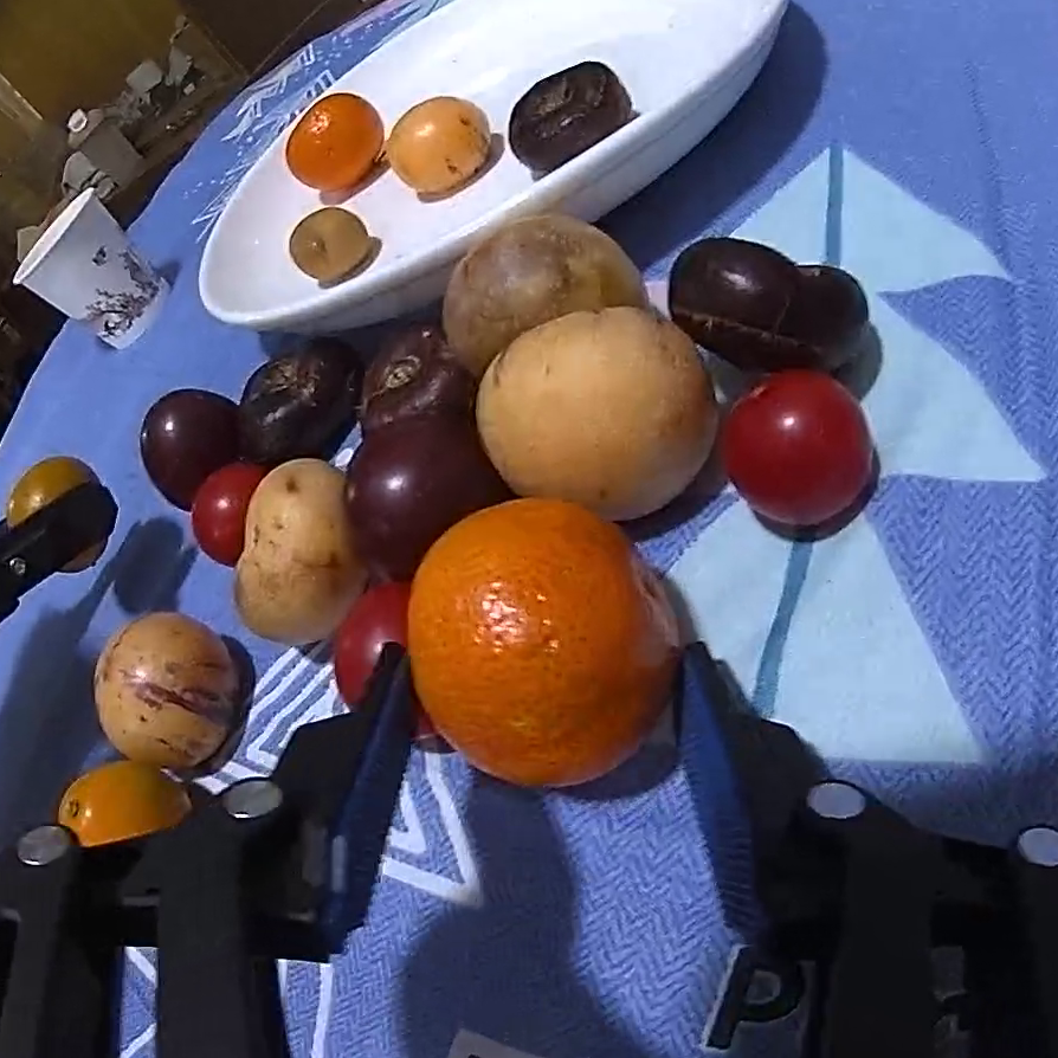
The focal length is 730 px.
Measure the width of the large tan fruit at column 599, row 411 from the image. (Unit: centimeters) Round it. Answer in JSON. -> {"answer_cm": 4}
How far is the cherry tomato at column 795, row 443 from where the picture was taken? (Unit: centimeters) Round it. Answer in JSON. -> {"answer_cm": 12}
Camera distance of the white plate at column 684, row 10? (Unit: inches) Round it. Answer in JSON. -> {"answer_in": 10}
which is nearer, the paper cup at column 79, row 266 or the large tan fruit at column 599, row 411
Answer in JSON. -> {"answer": "large tan fruit"}
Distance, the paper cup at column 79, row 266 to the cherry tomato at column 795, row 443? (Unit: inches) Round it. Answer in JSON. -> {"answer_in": 16}
